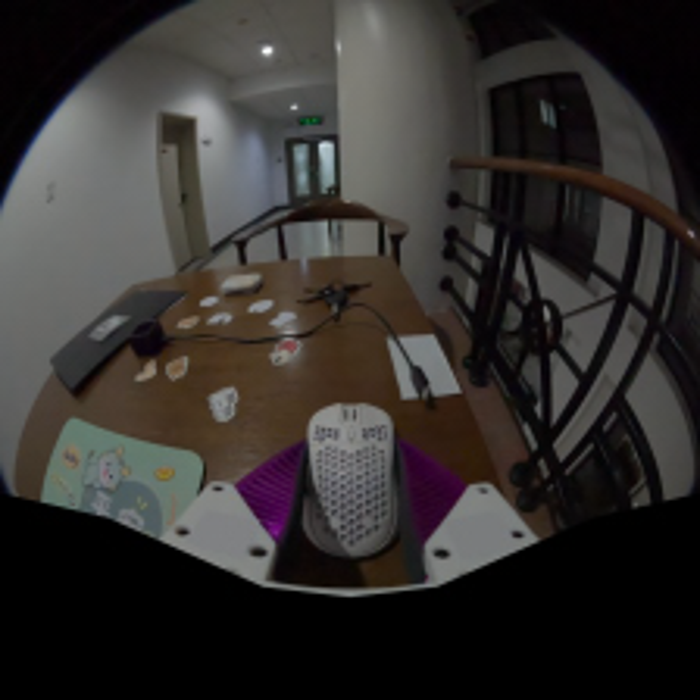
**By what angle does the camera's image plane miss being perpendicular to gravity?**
about 53°

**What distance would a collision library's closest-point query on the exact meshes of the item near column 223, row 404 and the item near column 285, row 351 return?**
about 0.05 meters

